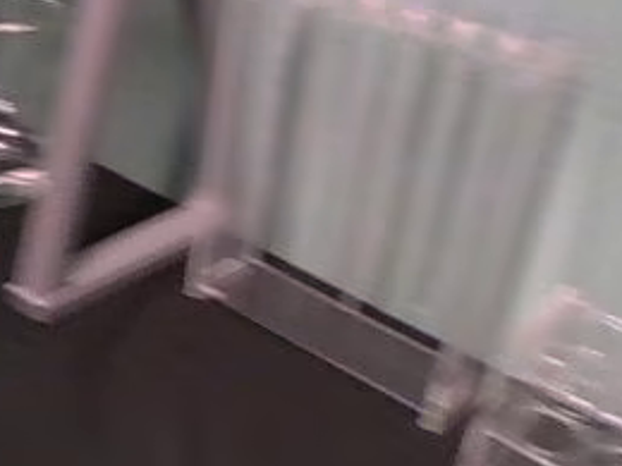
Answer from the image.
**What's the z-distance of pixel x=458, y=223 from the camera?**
Looks like 19.3 in.

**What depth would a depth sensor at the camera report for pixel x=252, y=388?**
17.7 in from the camera.

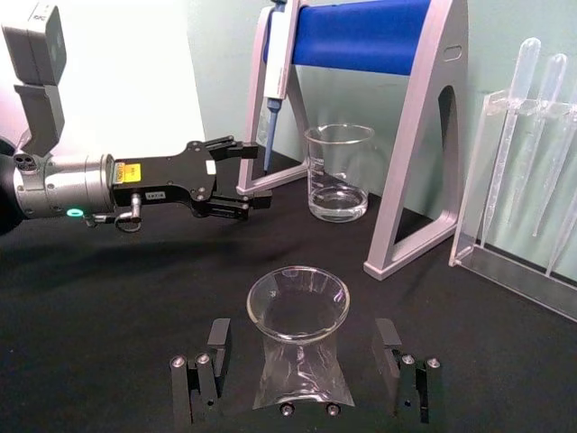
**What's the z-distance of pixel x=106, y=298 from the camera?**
Looks like 14.8 in.

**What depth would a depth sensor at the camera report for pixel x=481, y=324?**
12.6 in from the camera.

